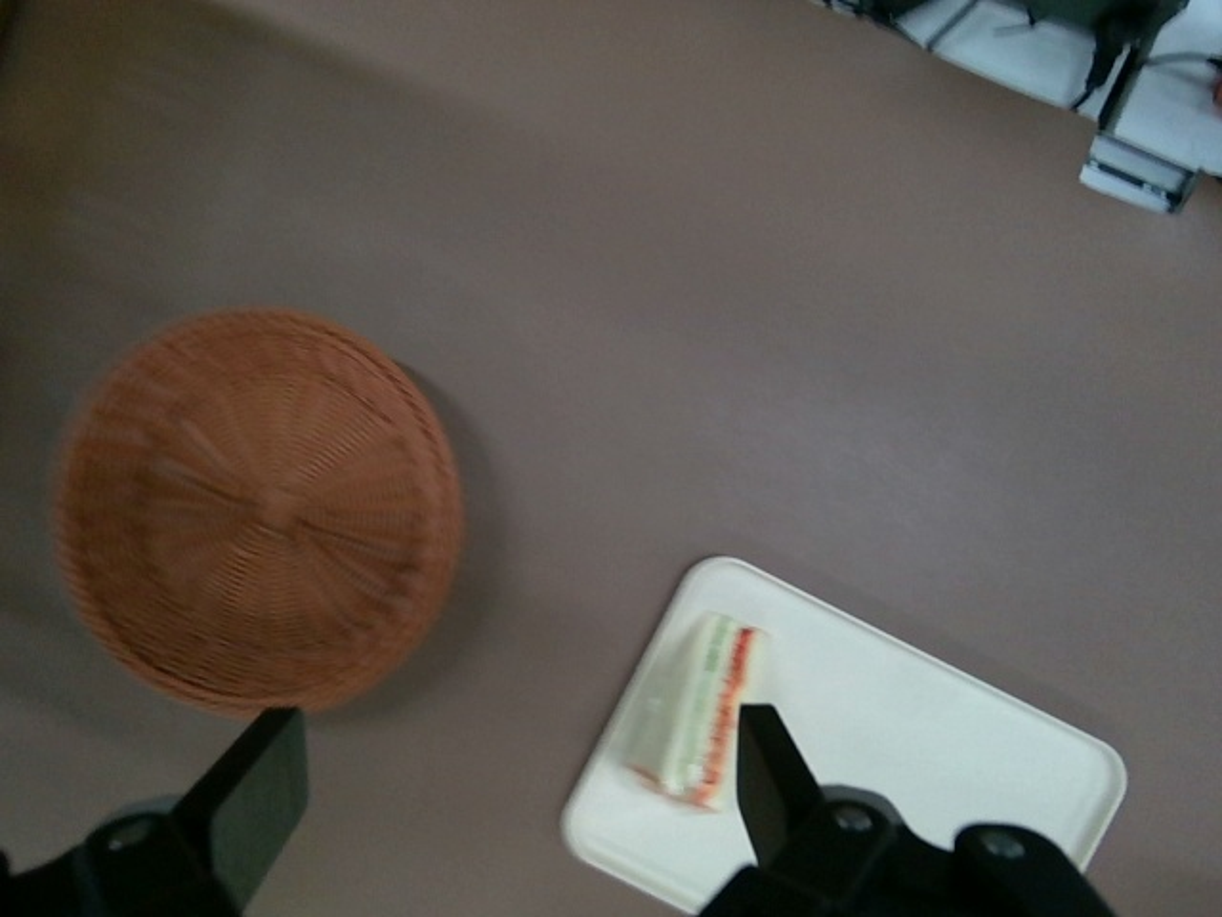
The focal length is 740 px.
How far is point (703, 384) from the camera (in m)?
0.573
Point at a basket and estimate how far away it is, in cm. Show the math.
Pixel: (258, 507)
Opposite edges: (57, 527), (460, 495)
Size in the image = √((460 − 57)² + (527 − 495)²) = 404 px
Physical size ≈ 29.1 cm
Distance = focal length × physical size ÷ size in the image = 740 × 29.1 ÷ 404 = 53.3 cm
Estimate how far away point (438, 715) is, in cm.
58.1
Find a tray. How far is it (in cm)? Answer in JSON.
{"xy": [919, 763], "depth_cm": 57.0}
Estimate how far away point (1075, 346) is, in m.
0.564
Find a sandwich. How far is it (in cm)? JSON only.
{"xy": [697, 707], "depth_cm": 57.3}
